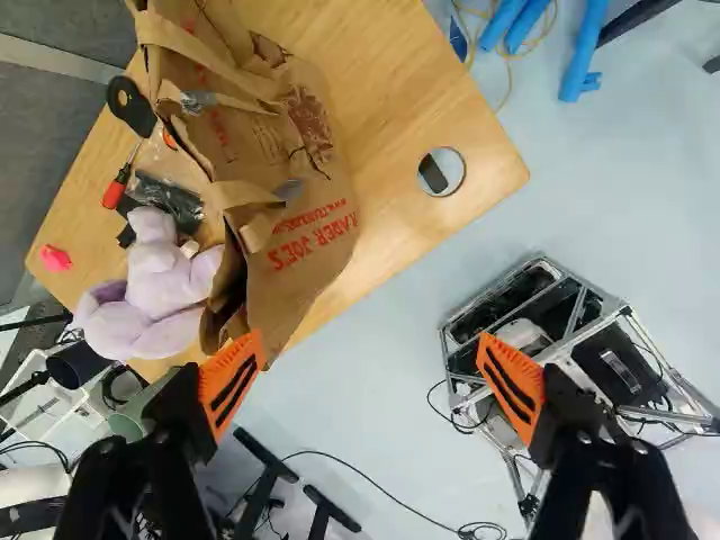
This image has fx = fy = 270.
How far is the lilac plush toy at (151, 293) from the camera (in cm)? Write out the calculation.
True span ≈ 23.2 cm
Edge pixels: (115, 359), (178, 247)
Span in the image = √((178 - 115)² + (359 - 247)²) = 129 px
Distance = focal length · true span / span in the image = 270 · 23.2 / 129 = 48.6 cm
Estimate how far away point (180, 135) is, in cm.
19.6
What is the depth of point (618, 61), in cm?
88.8
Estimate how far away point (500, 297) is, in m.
1.154
